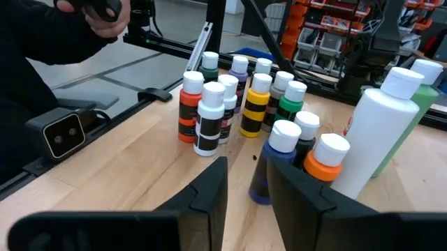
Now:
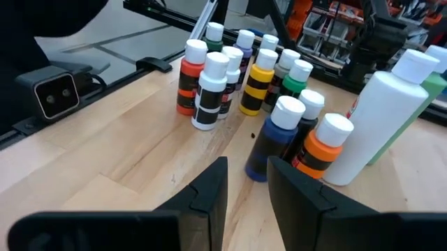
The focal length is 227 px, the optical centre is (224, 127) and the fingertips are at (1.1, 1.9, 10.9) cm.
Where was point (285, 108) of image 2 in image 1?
[282, 133]
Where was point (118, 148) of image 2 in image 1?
[124, 181]
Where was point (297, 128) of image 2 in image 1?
[295, 150]
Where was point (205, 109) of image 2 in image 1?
[206, 137]
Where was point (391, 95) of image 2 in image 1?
[383, 112]
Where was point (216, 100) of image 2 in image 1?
[216, 126]
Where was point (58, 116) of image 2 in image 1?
[65, 154]
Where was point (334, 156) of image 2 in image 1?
[335, 175]
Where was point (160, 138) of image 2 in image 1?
[165, 168]
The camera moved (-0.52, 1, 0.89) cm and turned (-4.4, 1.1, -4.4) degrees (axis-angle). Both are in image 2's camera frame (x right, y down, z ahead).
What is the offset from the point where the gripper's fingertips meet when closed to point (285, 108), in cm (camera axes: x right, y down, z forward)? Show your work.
Same point in image 1: (282, 133)
Lens distortion: small
Without the rotation = (282, 133) rotated by (4.4, -1.1, 4.4) degrees = (277, 120)
Shift in y = 120 − 108 = 12 px
Pixels from centre = 120 − 127 = -7 px
Depth = (focal length × move down − pixels from centre × move ahead) ÷ shift = (227 × 1 − (-7) × 0.89) ÷ 12 = (227 − (-6.23)) ÷ 12 = 233.23 ÷ 12 = 19.4 cm
Right of the camera = (x − centre x) × depth ÷ focal length = (285 − 224) × 19.4 ÷ 227 = 5.2 cm
Down from the camera = (y − centre y) × depth ÷ focal length = (108 − 127) × 19.4 ÷ 227 = -1.6 cm
From the fingertips = (right, down, depth) − fingertips = (5.2, -1.6, 19.4) − (1.1, 1.9, 10.9) = (4.1, -3.5, 8.5) cm
Between the fingers? no
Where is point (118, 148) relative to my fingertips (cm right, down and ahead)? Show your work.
Same point in image 1: (124, 181)
Lens distortion: small
Without the rotation = (124, 181) rotated by (4.4, -1.1, 4.4) degrees = (117, 155)
Shift in y = 155 − 148 = 7 px, too small to triangulate
Depth by eye ≈ 24.9 cm
Right of the camera = (x − centre x) × depth ÷ focal length = (118 − 224) × 24.9 ÷ 227 = -11.6 cm
Down from the camera = (y − centre y) × depth ÷ focal length = (148 − 127) × 24.9 ÷ 227 = 2.3 cm
From the fingertips = (right, down, depth) − fingertips = (-11.6, 2.3, 24.9) − (1.1, 1.9, 10.9) = (-12.7, 0.4, 14.0) cm
Between the fingers? no
